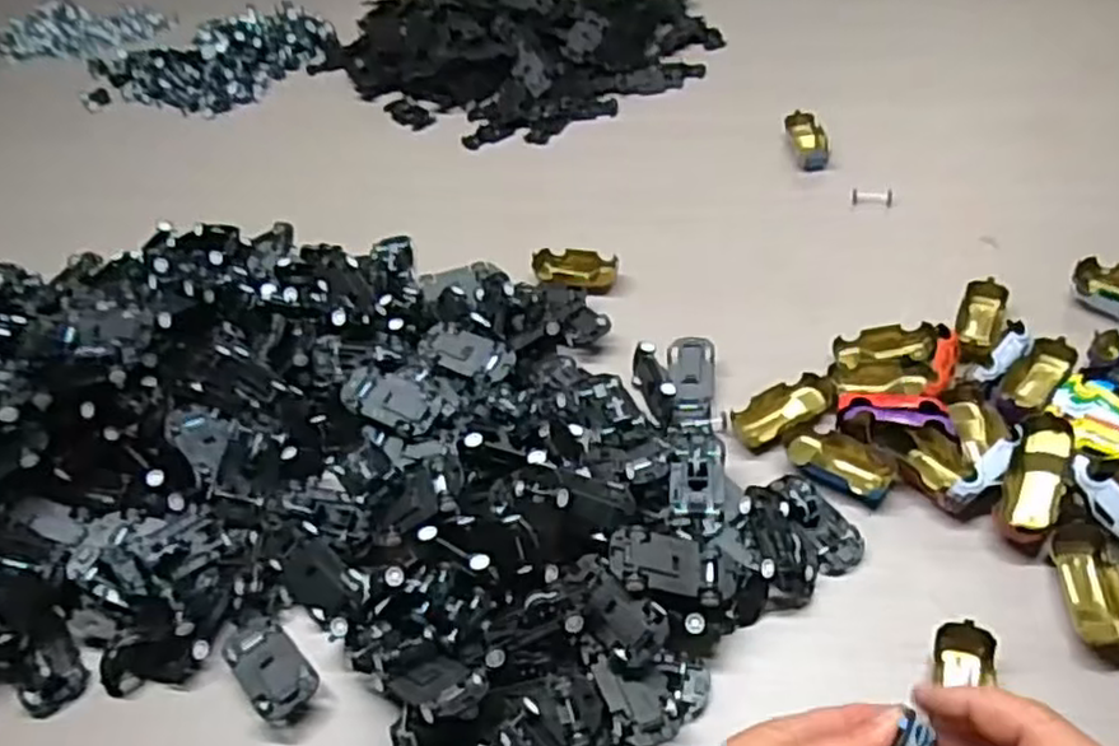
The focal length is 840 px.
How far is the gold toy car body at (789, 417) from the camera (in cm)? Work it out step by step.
Edge pixels: (734, 437), (833, 384)
Physical size ≈ 6.9 cm
Size in the image = sqrt((833 - 734)^2 + (437 - 384)^2) = 112 px
Depth = focal length * physical size / size in the image = 840 * 6.9 / 112 = 51.8 cm
